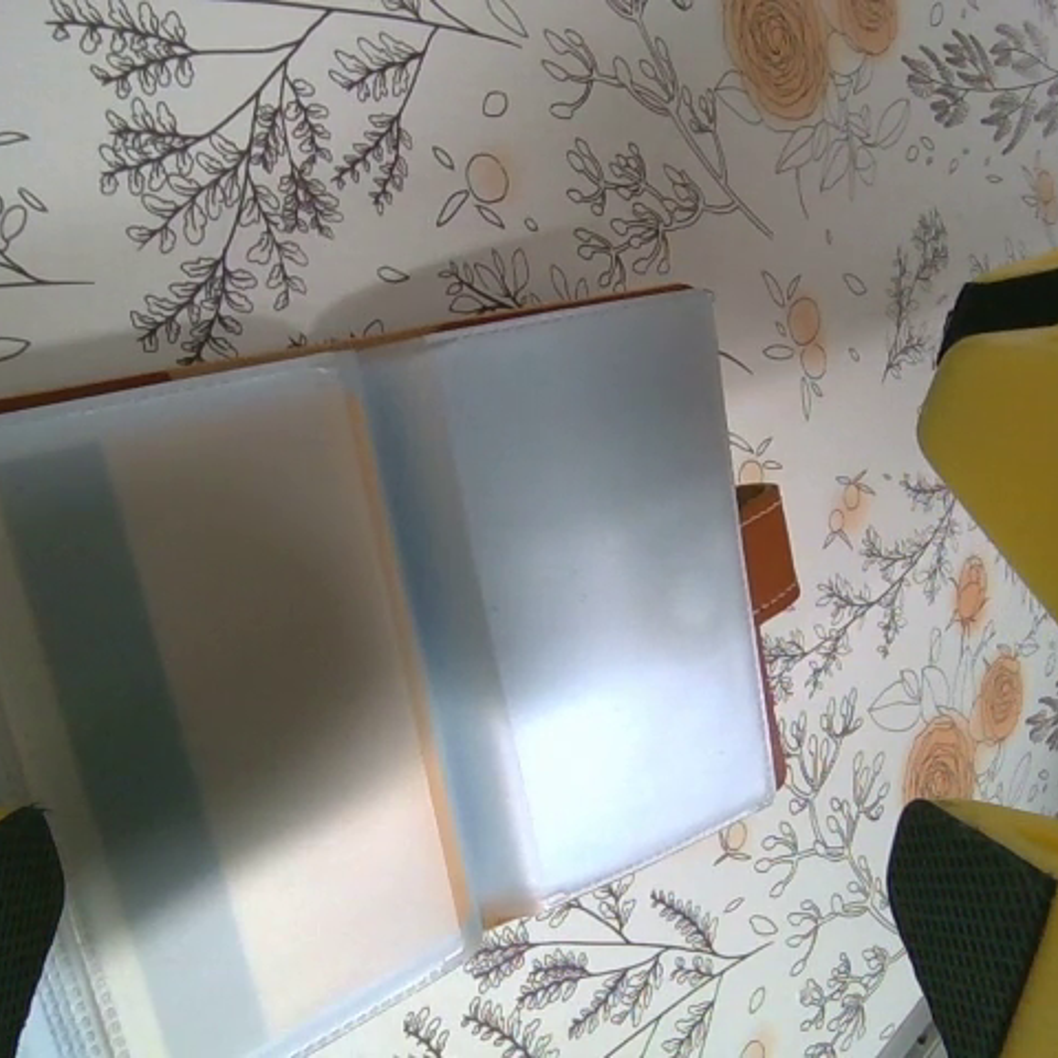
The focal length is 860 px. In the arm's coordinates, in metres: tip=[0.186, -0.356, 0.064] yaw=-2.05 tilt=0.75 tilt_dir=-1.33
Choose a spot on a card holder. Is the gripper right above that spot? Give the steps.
Card holder: at (759, 618)
Spot straight below the gripper: (341, 781)
Offset right in the picture ~ 0.088 m
Offset up in the picture ~ 0.017 m
Picture right, in the arm's axes = (cos(yaw), sin(yaw)) = (cos(-2.05), sin(-2.05)) = (-0.461, -0.887)
Picture up, in the arm's axes = (-sin(yaw), cos(yaw)) = (0.887, -0.461)
Move = offset right * picture right + offset up * picture up = 0.088 * (-0.461, -0.887) + 0.017 * (0.887, -0.461) = (-0.025, -0.086) m
New position = tip + move = (0.186, -0.356) + (-0.025, -0.086) = (0.161, -0.442) m
Length of the move = sqrt((-0.025)**2 + (-0.086)**2) = 0.090 m
Lined up (within 0.02 m)? 0.090 >= 0.02, so no
